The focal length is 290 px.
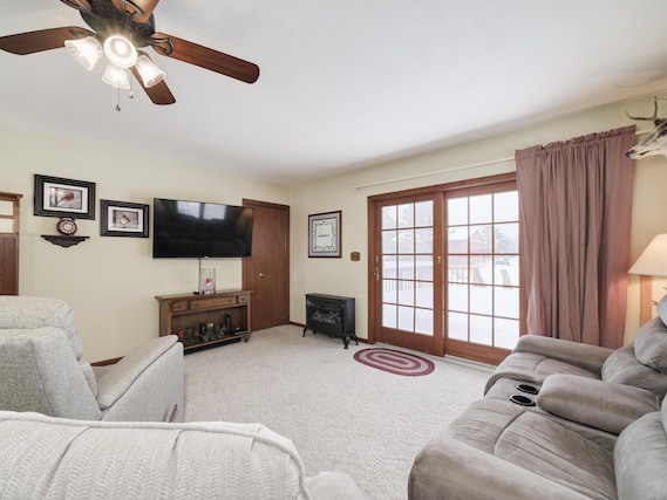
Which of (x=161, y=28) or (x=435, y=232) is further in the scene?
(x=435, y=232)

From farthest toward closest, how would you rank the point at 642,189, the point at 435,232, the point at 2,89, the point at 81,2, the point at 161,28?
the point at 435,232, the point at 642,189, the point at 2,89, the point at 161,28, the point at 81,2

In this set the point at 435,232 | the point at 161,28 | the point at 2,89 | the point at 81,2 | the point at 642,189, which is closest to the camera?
the point at 81,2

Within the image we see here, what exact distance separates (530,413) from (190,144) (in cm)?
356

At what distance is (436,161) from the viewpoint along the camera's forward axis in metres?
3.38

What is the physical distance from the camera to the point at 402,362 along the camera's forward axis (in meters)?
3.26

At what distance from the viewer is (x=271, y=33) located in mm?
1572

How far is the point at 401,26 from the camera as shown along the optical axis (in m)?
1.57

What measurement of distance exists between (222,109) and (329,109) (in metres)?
0.90

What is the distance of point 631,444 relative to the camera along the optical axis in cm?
103

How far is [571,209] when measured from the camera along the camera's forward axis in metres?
2.50

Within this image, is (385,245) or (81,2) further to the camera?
(385,245)

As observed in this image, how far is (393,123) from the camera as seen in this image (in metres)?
2.69

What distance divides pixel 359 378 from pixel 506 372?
4.53 ft

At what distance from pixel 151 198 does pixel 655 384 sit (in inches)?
173

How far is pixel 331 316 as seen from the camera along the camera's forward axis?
13.1 ft

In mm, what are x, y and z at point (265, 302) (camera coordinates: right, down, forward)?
(-1118, 849, 4586)

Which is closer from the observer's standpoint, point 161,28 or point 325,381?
point 161,28

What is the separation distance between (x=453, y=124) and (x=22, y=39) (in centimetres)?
295

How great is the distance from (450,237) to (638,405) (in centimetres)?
225

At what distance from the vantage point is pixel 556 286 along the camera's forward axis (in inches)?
101

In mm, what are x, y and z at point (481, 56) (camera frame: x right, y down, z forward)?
(897, -1189, 1823)

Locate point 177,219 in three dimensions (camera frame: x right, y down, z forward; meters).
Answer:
(-1.91, -0.37, 3.39)
